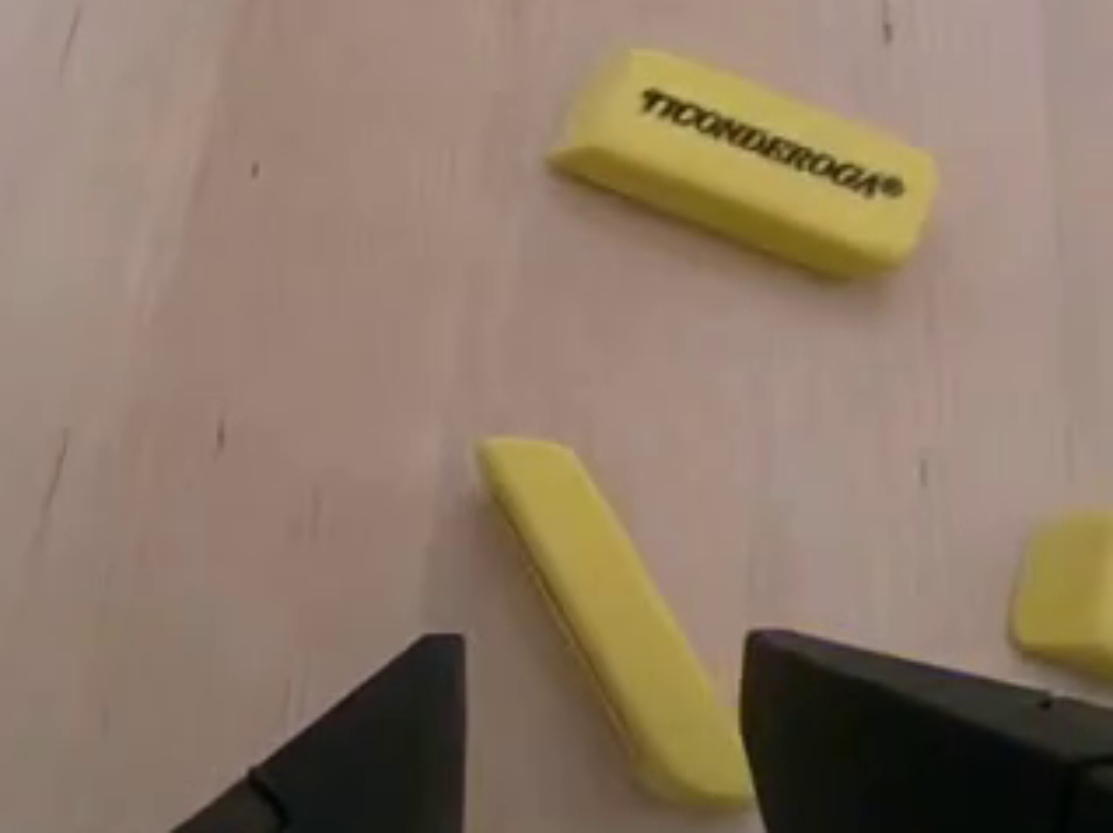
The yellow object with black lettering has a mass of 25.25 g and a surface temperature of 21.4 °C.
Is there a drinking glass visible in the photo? No, there is no drinking glass visible in the photo.
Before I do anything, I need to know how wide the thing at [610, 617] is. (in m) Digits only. 0.014
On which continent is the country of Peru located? Peru is located on the continent of South America.
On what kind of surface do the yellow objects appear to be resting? The yellow objects are resting on a light-coloured wooden surface.
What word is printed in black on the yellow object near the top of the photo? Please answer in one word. Ticonderoga
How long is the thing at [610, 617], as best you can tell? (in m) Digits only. 0.056
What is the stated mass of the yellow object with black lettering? The stated mass of the yellow object with black lettering is 25.25 g.
